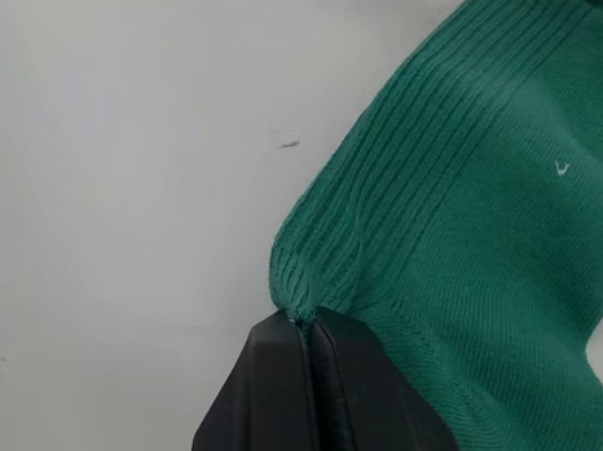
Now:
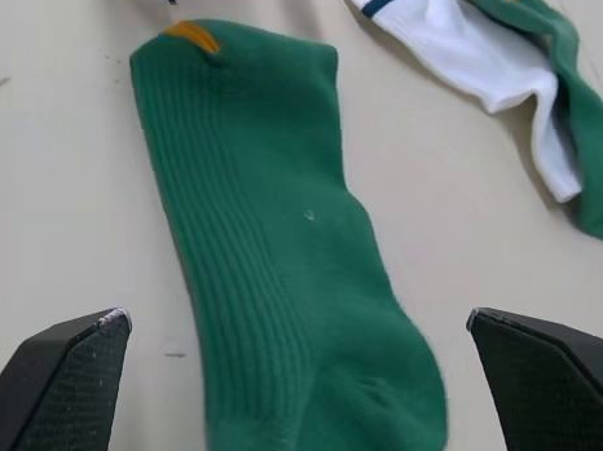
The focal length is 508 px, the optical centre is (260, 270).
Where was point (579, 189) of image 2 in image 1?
out of view
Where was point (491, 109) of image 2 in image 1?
out of view
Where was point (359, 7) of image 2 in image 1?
out of view
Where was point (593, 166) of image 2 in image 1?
out of view
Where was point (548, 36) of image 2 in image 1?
out of view
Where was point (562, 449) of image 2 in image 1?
on the gripper
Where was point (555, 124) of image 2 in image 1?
out of view
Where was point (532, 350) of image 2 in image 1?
on the gripper
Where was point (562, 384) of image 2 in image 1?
on the gripper
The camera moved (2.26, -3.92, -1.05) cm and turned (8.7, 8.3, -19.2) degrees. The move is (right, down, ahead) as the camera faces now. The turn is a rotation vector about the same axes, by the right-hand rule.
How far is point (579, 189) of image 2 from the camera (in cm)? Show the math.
Same point in image 1: out of view, so can't triangulate
Estimated depth: about 24.3 cm
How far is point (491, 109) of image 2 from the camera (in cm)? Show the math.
Same point in image 1: out of view, so can't triangulate
Estimated depth: about 26.3 cm
